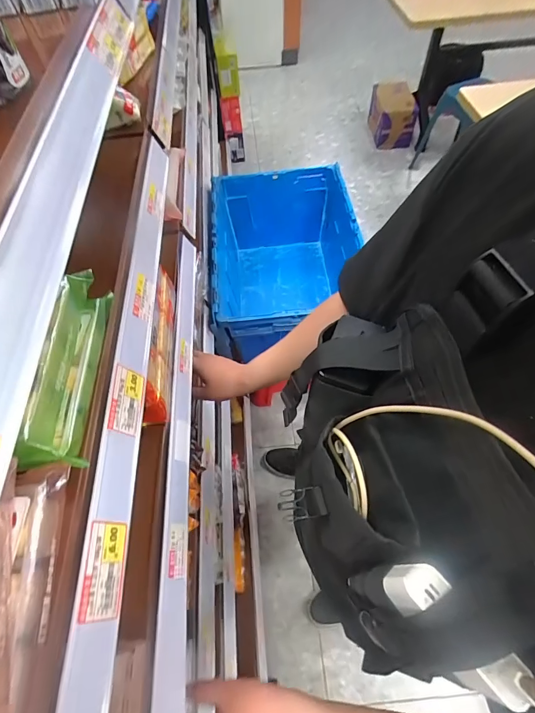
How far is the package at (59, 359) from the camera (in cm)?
33.0
